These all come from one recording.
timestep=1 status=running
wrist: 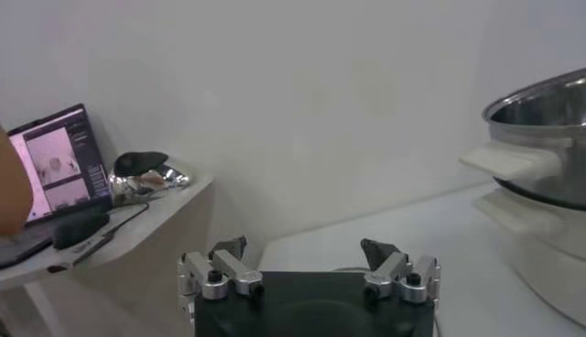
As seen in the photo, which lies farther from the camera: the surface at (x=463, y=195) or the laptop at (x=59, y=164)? That's the laptop at (x=59, y=164).
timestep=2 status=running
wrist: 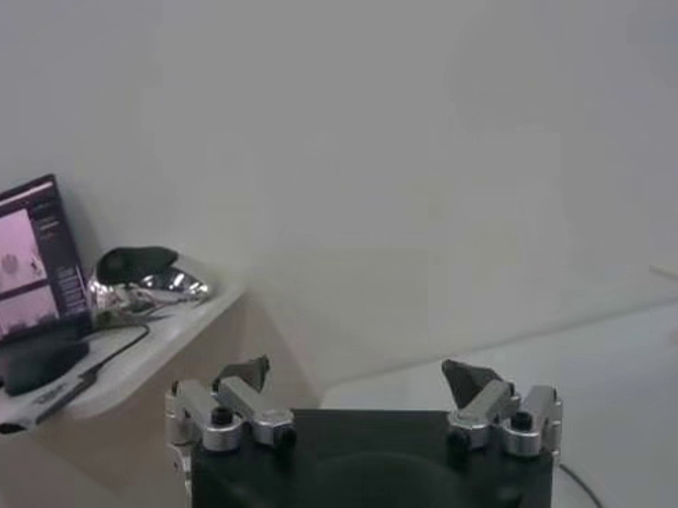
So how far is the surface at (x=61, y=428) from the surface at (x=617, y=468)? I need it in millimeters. Somewhere around 913mm.
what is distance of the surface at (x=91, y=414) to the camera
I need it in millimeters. I'd estimate 399mm.
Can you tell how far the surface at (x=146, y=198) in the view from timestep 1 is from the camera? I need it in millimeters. I'd say 665mm.
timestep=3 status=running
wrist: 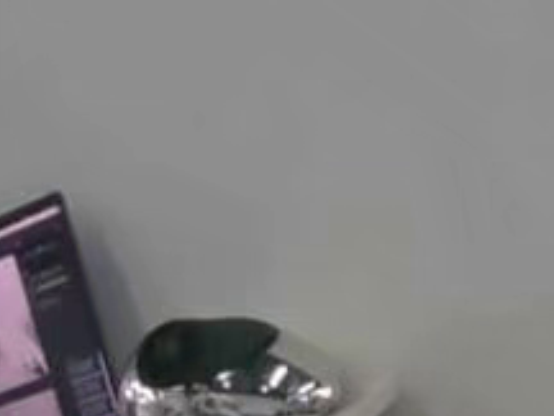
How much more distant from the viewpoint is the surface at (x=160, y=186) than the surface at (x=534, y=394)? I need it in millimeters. Just about 147mm.
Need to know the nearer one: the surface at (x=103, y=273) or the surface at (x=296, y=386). Going with the surface at (x=296, y=386).
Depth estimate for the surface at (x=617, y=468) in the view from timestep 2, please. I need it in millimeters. The camera is 395mm from the surface at (x=617, y=468) in the view from timestep 2.
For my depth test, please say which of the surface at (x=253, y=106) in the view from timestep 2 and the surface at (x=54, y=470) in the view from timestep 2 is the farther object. The surface at (x=54, y=470) in the view from timestep 2 is the more distant one.
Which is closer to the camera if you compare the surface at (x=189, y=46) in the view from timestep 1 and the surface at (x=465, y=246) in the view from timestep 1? It's the surface at (x=465, y=246) in the view from timestep 1.
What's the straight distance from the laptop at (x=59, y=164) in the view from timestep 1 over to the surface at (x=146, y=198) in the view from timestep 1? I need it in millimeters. Close to 294mm.
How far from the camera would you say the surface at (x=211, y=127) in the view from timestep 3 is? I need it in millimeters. It's 793mm away.
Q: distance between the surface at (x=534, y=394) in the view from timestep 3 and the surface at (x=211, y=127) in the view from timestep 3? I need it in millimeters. The distance is about 366mm.
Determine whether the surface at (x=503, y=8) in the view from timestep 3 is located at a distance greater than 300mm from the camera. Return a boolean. True
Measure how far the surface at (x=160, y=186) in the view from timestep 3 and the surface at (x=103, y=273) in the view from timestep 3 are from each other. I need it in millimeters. Roughly 108mm.
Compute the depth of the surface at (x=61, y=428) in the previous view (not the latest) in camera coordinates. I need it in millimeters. The depth is 857mm.
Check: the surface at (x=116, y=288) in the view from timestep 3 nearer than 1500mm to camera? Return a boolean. True
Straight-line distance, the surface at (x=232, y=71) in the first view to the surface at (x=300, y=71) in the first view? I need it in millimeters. About 154mm apart.
